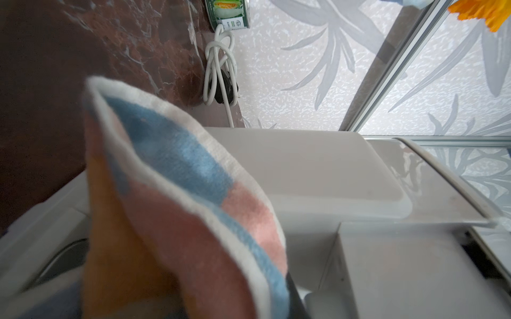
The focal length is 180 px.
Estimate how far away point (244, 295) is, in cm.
5.2
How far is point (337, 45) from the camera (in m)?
0.401
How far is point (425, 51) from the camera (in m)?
0.397
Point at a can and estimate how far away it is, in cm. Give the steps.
Pixel: (227, 12)
Edges: (207, 15), (248, 13)
Size in pixels = √((248 − 207)² + (15 − 13)²) = 41 px
True size ≈ 6.5 cm
Distance from the camera = focal length × true size ÷ size in pixels = 180 × 6.5 ÷ 41 = 28.5 cm
